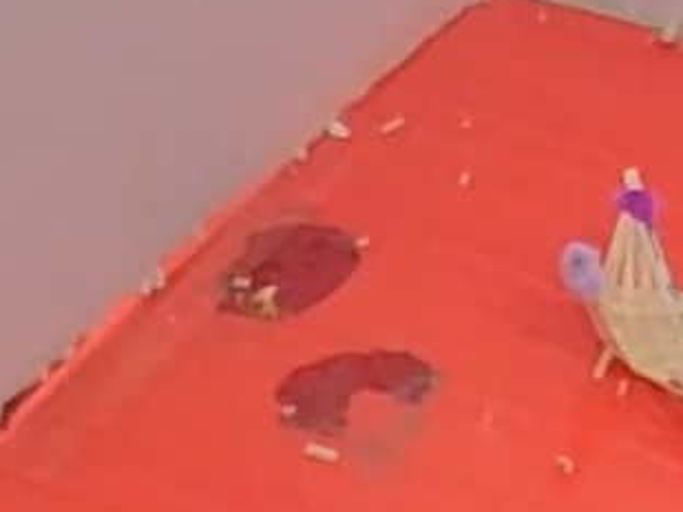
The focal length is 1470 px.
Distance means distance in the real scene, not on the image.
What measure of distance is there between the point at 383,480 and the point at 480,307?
0.301 feet

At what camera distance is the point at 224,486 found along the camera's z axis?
481mm

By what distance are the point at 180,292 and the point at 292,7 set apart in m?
0.148

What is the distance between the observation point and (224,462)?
0.490 metres

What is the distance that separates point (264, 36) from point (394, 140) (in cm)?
6.9

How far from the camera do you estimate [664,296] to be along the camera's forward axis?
1.740ft

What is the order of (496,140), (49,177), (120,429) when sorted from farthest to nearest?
1. (496,140)
2. (49,177)
3. (120,429)

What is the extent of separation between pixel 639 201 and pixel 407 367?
0.106m

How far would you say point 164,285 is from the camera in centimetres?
55.4

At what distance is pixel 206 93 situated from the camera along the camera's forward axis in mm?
604

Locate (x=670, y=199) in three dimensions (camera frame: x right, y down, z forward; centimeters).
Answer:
(13.4, -2.3, 59.2)

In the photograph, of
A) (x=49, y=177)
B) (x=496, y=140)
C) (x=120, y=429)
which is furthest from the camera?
(x=496, y=140)

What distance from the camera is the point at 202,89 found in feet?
1.977

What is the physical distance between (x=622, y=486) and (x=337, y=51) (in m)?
0.254

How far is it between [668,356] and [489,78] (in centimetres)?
18.9

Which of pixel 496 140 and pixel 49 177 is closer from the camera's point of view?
pixel 49 177

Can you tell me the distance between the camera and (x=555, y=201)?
595 millimetres

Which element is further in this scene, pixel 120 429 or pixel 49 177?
pixel 49 177

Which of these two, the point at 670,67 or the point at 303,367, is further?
the point at 670,67

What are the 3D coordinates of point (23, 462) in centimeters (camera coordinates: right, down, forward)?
(-10.3, 6.7, 49.1)

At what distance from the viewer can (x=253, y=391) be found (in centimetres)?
51.1

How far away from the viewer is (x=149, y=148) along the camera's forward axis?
581 millimetres

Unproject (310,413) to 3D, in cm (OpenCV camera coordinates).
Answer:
(-1.0, 5.4, 50.4)
